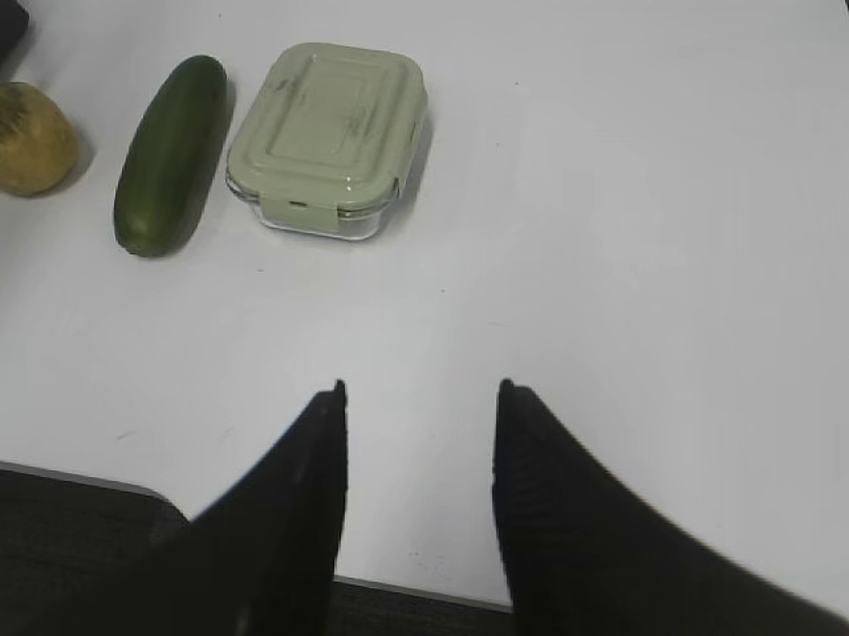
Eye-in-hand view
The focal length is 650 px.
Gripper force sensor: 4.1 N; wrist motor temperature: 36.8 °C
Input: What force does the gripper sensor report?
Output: The gripper force sensor reports 4.1 N.
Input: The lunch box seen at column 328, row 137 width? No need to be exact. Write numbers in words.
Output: One hundred ten millimetres
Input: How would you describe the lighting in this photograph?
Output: Bright and fairly even
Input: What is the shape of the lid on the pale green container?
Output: Square with rounded corners
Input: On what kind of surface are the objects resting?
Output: A white, flat tabletop
